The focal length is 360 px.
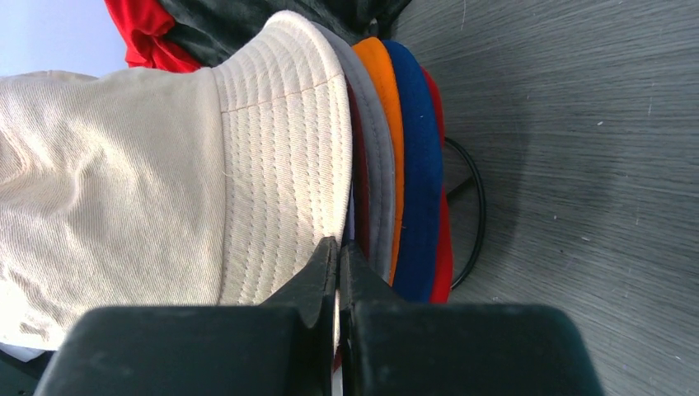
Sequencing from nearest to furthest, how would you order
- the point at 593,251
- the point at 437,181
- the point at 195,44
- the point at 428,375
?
the point at 428,375
the point at 437,181
the point at 593,251
the point at 195,44

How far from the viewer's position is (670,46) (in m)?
0.169

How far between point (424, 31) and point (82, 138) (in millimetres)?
307

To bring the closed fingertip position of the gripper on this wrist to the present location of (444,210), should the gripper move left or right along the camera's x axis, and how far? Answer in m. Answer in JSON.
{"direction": "right", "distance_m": 0.055}

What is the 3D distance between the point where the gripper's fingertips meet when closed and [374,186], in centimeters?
3.0

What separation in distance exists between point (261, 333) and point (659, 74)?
225 millimetres

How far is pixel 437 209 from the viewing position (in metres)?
0.171

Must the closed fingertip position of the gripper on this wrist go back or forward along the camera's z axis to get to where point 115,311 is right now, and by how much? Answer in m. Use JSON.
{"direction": "back", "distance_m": 0.115}

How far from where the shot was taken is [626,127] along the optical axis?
0.183 meters

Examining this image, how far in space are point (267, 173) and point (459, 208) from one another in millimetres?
186

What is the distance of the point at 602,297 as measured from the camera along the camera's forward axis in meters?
0.187

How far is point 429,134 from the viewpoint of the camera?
167 millimetres

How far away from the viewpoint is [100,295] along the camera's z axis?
0.146 meters

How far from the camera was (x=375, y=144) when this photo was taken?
15.7 cm

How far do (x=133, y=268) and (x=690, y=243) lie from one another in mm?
242

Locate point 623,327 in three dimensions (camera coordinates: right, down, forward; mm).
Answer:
(140, 63, 177)

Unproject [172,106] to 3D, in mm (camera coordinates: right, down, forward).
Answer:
(-79, -44, 163)

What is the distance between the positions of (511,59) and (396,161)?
0.157 meters

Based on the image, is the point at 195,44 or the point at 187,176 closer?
the point at 187,176

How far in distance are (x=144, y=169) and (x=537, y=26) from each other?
0.251 m

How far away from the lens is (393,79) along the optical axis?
165 mm

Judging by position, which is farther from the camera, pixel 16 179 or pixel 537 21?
pixel 537 21

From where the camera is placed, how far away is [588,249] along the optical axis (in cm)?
19.6

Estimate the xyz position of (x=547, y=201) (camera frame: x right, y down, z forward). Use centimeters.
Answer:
(12.6, 0.0, 22.0)

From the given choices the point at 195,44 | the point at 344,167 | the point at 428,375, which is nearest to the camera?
the point at 428,375

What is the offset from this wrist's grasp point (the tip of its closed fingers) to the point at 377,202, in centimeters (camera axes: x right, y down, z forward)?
(1.7, -1.8, 0.4)
